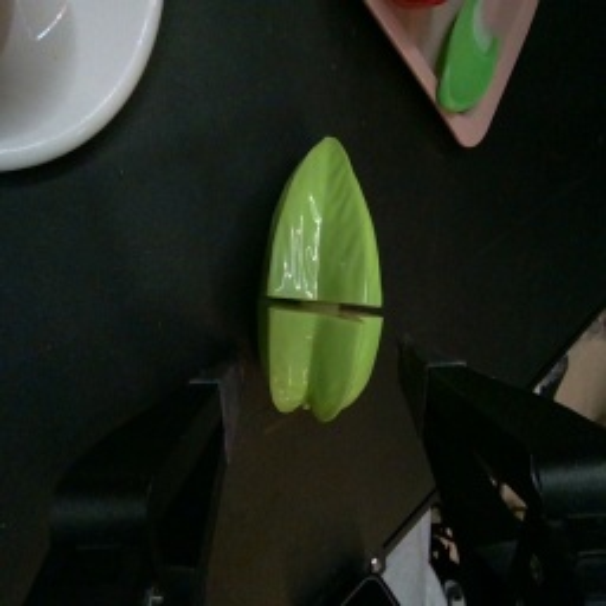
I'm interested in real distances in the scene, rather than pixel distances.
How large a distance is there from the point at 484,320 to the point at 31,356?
0.259m

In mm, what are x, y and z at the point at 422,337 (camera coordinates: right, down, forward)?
(76, 14, 222)

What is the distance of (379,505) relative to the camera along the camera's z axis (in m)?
0.226

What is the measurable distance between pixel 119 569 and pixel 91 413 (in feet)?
0.226

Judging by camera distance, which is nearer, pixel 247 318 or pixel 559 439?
pixel 559 439

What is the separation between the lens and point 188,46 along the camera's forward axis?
0.410 feet

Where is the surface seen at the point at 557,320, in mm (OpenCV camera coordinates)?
(236, 10, 330)

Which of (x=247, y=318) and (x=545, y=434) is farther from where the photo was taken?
(x=247, y=318)

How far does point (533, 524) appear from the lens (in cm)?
7.0

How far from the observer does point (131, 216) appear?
0.406ft

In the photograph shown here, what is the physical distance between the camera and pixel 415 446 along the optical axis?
23.7 cm

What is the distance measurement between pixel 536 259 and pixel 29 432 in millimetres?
328

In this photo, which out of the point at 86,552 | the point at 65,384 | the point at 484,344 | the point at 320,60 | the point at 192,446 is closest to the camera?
the point at 86,552

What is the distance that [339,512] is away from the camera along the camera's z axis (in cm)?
20.6

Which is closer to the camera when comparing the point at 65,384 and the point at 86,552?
the point at 86,552

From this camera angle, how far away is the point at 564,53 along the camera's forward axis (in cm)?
26.2

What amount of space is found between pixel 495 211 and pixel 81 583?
10.33 inches

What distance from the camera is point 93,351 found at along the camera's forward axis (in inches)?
4.87

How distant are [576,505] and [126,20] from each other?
0.477 ft

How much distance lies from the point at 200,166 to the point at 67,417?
79 mm

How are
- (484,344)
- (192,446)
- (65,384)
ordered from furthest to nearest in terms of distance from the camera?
(484,344) > (65,384) > (192,446)

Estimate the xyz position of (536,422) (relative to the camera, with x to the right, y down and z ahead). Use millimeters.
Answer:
(52, 19, 79)

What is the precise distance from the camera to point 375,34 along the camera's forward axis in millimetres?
167
